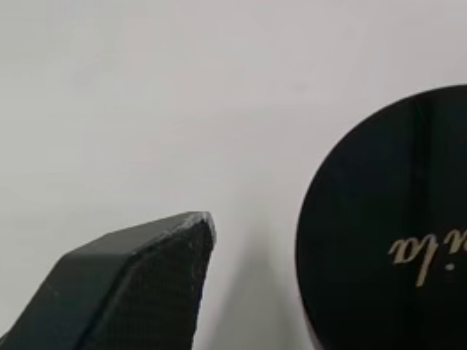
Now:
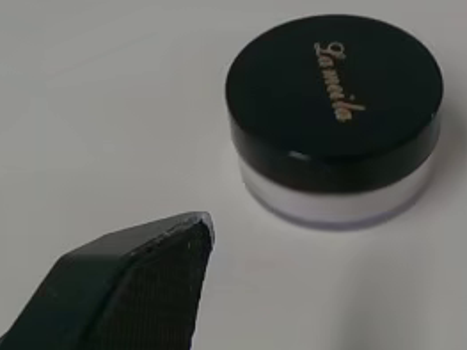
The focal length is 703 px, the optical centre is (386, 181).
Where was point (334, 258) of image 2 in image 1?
out of view
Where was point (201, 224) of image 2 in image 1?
on the gripper
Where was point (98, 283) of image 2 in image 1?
on the gripper
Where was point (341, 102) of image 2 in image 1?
out of view
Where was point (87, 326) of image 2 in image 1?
on the gripper
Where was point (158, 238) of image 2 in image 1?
on the gripper
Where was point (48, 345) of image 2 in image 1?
on the gripper
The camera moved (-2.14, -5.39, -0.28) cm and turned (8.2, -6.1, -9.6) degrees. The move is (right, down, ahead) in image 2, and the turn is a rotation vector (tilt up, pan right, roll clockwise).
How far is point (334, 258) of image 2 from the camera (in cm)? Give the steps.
Same point in image 1: out of view, so can't triangulate
Depth by eye ≈ 17.5 cm
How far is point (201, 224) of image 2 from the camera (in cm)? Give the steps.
Same point in image 1: it moves with the camera, so can't triangulate
Depth by eye ≈ 9.7 cm
